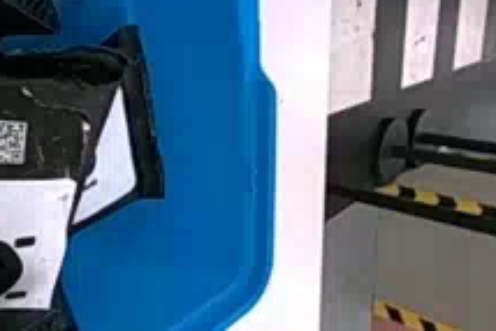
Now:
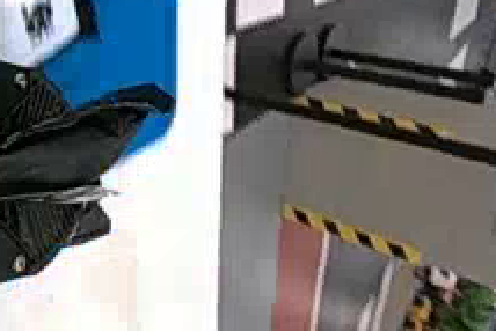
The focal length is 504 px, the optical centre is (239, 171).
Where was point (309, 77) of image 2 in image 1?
[399, 165]
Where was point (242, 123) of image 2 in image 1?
[329, 217]
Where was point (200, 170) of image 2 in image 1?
[295, 312]
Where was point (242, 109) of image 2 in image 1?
[329, 200]
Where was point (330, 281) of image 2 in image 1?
out of view
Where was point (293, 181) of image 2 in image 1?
[383, 275]
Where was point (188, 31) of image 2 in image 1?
[283, 147]
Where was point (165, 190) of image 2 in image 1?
out of view
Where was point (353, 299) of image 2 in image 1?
out of view
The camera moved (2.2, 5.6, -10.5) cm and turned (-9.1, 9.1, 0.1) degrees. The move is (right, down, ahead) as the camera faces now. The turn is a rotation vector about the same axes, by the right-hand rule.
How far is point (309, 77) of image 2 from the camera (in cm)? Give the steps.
Same point in image 1: (399, 165)
Lens distortion: small
With the camera's turn undone = (399, 165) rotated by (9.1, -9.1, -0.1) degrees = (316, 85)
Parallax in y = 85 − 77 = 8 px, too small to triangulate
Depth ≈ 266.0 cm
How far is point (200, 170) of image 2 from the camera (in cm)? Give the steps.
Same point in image 1: (295, 312)
Lens distortion: small
With the camera's turn undone = (295, 312) rotated by (9.1, -9.1, -0.1) degrees = (214, 228)
Parallax in y = 228 − 170 = 58 px
Pixels from centre = 228 − 171 = 57 px
Depth = (focal length × move down − pixels from centre × move ahead) / parallax = (504 × 5.6 − 57 × (-10.5)) / 58 = (2822.4 − (-598.5)) / 58 = 3420.9 / 58 = 59.0 cm
